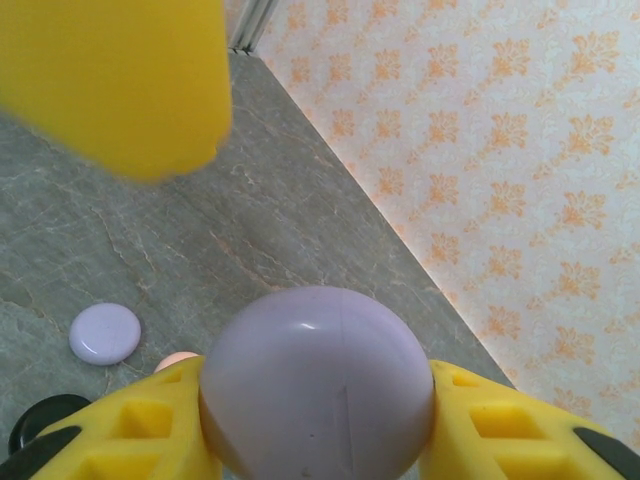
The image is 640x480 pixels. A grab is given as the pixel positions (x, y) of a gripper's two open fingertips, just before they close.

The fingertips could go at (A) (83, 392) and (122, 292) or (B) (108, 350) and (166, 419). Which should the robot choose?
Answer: A

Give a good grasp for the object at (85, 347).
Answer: [[54, 325], [149, 349]]

